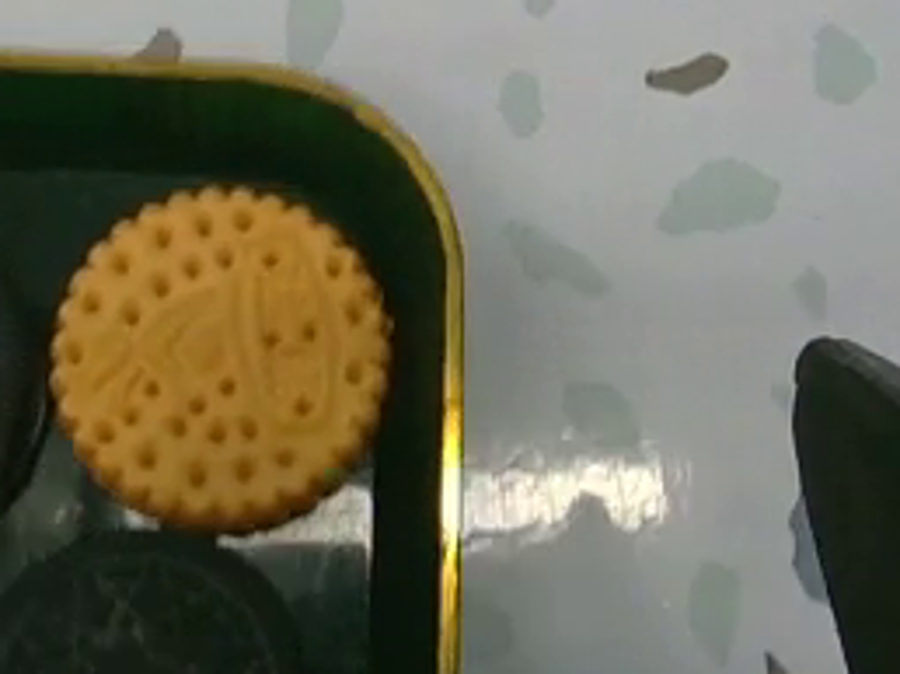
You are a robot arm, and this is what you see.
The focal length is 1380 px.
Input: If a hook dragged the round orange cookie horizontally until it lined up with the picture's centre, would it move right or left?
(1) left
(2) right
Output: (2) right
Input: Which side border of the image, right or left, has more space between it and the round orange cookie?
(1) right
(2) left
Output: (1) right
